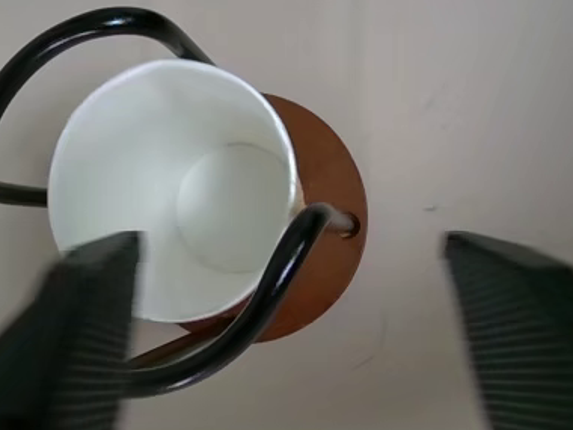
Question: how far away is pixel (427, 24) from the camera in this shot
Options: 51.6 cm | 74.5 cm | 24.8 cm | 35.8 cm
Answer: 24.8 cm

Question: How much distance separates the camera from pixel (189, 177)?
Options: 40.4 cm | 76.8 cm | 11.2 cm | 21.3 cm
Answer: 21.3 cm

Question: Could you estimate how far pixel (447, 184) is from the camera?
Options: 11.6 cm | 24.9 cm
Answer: 24.9 cm

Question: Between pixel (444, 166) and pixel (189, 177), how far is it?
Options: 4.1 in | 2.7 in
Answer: 4.1 in

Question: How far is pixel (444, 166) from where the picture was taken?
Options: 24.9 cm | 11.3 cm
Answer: 24.9 cm

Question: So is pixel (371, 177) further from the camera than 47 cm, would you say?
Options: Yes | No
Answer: No

